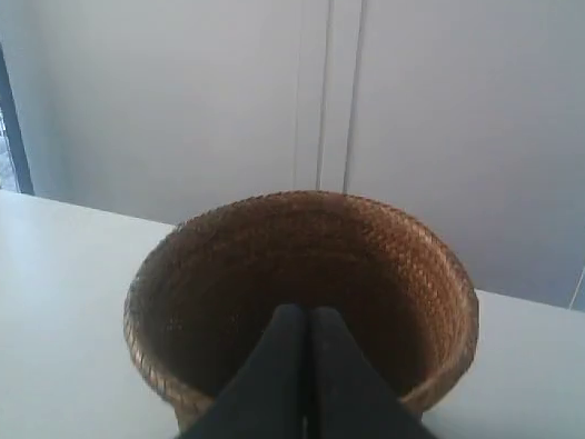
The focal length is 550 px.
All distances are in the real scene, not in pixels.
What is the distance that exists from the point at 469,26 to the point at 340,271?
0.60 metres

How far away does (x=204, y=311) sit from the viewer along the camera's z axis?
49.0cm

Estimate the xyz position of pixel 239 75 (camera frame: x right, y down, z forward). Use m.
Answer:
(-0.106, -0.290, 1.095)

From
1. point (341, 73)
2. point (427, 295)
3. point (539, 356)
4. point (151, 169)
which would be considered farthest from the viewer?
point (151, 169)

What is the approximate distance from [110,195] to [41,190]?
20.3 centimetres

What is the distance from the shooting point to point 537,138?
3.220 ft

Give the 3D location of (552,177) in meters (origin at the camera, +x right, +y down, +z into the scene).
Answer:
(0.481, -0.078, 1.008)

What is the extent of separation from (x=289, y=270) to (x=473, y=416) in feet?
0.84

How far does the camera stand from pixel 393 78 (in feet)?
3.30

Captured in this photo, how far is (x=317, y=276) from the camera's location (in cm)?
53.6

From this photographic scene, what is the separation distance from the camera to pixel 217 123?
45.81 inches

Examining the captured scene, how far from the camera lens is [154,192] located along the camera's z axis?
130.7 centimetres

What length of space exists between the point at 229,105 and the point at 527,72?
1.878 ft

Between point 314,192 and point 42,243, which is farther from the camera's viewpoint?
point 42,243

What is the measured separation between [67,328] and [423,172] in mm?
701

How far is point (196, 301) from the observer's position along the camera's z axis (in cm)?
48.0

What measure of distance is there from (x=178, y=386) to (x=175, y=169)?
0.97m

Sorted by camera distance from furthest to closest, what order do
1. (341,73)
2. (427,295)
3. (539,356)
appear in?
(341,73)
(539,356)
(427,295)

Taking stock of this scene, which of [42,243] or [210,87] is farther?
[210,87]

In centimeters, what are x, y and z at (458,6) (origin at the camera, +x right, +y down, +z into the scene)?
(28.0, -35.9, 91.0)

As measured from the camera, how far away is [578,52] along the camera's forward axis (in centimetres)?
89.2

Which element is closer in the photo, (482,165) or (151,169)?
(482,165)

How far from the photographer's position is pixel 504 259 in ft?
3.69
